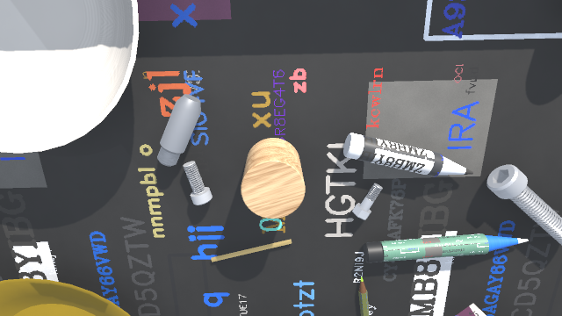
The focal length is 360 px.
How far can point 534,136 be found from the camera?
0.282 metres

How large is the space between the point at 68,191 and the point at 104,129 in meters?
0.063

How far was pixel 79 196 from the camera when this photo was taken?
0.293 m

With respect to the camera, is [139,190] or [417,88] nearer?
[417,88]

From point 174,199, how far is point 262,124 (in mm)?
96

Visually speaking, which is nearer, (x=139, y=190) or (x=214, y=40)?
(x=214, y=40)

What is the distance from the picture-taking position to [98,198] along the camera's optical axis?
0.964 feet

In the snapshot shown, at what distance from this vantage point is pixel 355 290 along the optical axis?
329 millimetres

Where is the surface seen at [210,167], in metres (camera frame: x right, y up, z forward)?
(-0.056, -0.007, 0.286)

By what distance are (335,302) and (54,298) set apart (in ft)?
0.818

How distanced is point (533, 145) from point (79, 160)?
355 mm

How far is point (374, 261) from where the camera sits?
0.300 m

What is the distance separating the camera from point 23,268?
315 millimetres

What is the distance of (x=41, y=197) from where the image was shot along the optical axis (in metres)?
0.292

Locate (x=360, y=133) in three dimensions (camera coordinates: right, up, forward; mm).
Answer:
(61, 19, 279)

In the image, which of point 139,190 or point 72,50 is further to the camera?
point 139,190

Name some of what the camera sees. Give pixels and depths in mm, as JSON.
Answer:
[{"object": "cylinder", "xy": [272, 179], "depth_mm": 235}, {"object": "marker", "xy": [400, 156], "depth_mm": 266}, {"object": "bolt", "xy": [198, 184], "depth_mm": 279}, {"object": "plug", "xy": [179, 129], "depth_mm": 256}, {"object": "bowl", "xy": [61, 68], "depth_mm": 254}]

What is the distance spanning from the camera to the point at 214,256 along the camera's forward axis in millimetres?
314
